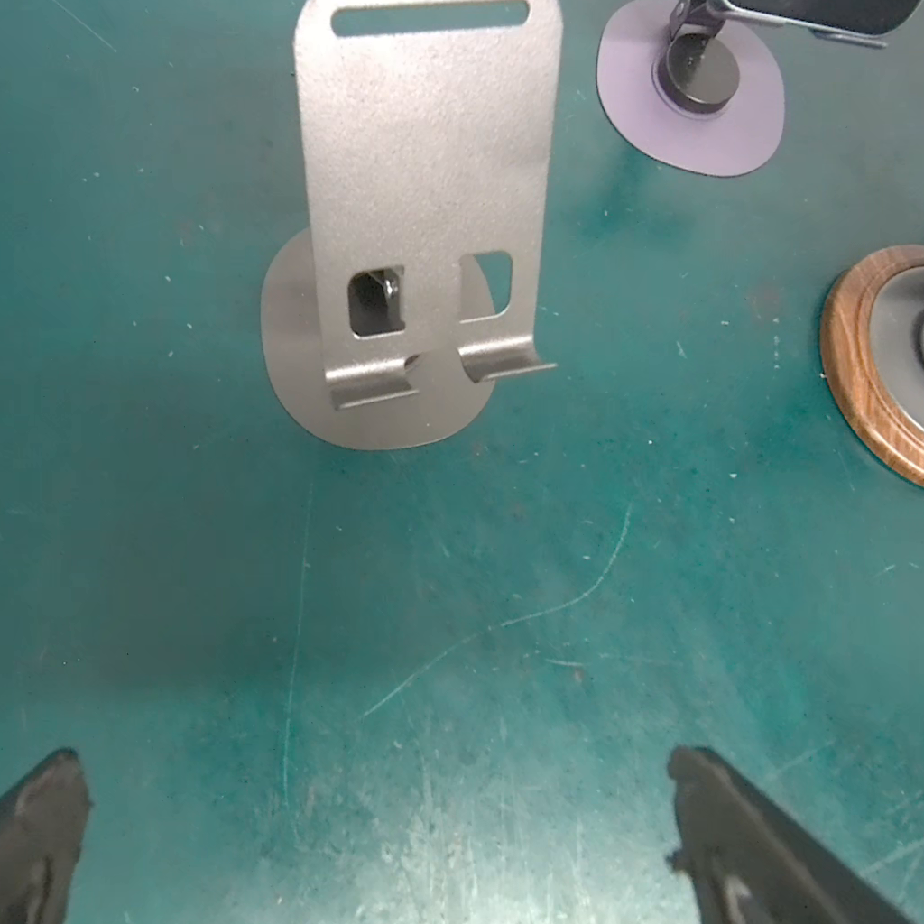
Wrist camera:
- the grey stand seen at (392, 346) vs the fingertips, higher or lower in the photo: higher
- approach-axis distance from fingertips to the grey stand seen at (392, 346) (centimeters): 8.7
